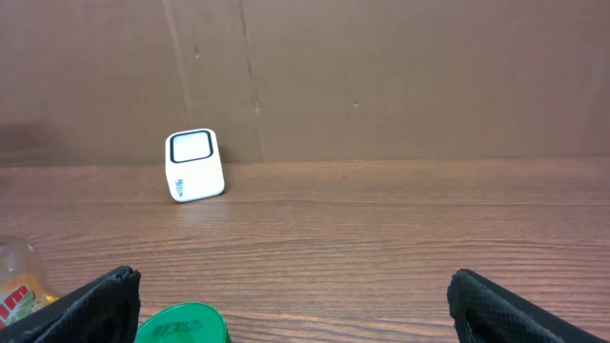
**Question:** Suppose this picture is shown in a mirrored, selfie-style preview. Does the green lid appear on the right or left side of the bottle at column 26, row 293?
A. right
B. left
**Answer:** B

**Question:** In the picture, is moving to the bottle at column 26, row 293 from the centre a move away from or towards the left edge?
A. away from
B. towards
**Answer:** B

**Question:** If the arm reached for the image centre instead of the green lid, which way would it need to shift to reach the green lid, left or right?
A. right
B. left
**Answer:** B

